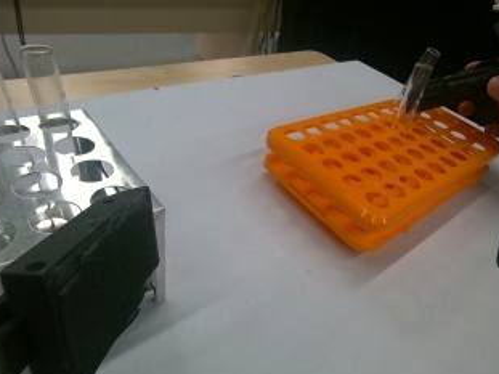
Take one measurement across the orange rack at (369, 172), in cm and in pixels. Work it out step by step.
Real span ≈ 12.7 cm
Edge pixels: (350, 109), (425, 216)
Apparent span = √((425 − 350)² + (216 − 109)²) = 131 px
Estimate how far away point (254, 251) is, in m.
0.25
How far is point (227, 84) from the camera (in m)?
0.45
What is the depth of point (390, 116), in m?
0.36
